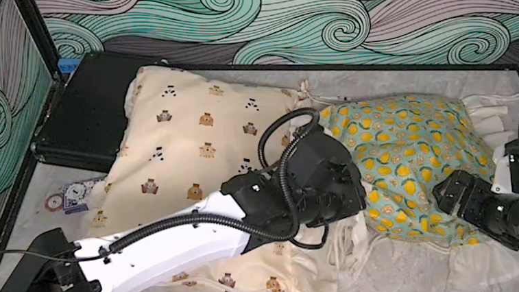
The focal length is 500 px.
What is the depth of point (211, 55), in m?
1.244
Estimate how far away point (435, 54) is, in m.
1.255
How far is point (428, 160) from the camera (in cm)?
90.7
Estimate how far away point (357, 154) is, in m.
0.949
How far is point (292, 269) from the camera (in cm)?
88.9
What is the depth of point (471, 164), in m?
0.933
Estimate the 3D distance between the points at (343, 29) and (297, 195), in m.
0.693
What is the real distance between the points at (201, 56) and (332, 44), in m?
0.331
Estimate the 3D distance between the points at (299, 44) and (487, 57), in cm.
48.1
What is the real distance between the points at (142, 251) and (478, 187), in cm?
48.3
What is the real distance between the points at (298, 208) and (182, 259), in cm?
15.6
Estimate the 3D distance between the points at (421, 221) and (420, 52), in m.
0.558
